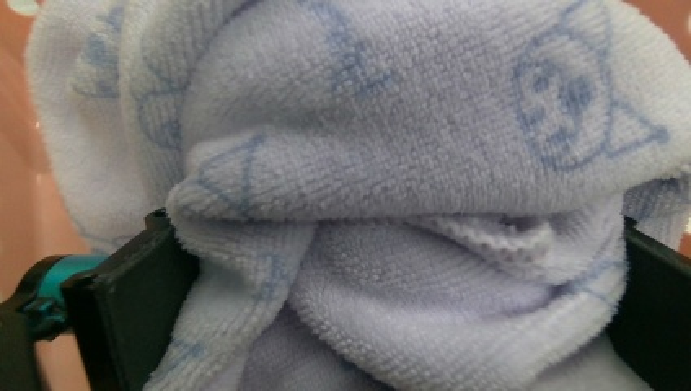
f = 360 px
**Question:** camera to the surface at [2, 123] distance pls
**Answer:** Approximately 16.4cm

